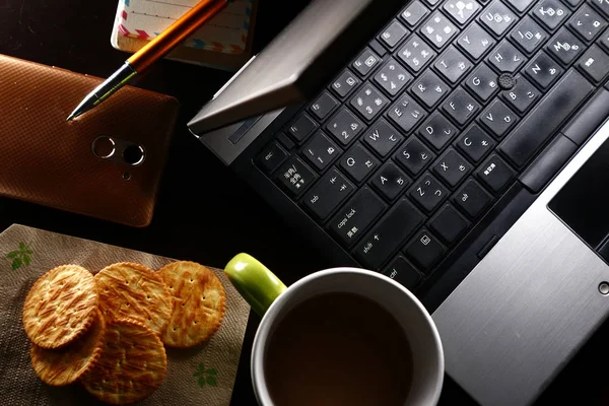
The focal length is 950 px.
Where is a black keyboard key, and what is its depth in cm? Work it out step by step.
Position in the image: (546, 118)
Edge pixels: (509, 157), (583, 76)
Size in pixels = √((583 − 509)² + (157 − 76)²) = 110 px
Real size ≈ 6.0 cm
Depth = focal length × real size / size in pixels = 950 × 6.0 / 110 = 51.8 cm
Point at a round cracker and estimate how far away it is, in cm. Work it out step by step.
Position in the image: (60, 307)
Edge pixels: (35, 343), (85, 269)
Size in pixels = √((85 − 35)² + (343 − 269)²) = 89 px
Real size ≈ 5.0 cm
Depth = focal length × real size / size in pixels = 950 × 5.0 / 89 = 53.4 cm
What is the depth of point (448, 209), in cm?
50.9
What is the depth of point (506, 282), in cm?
51.0
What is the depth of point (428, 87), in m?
0.513
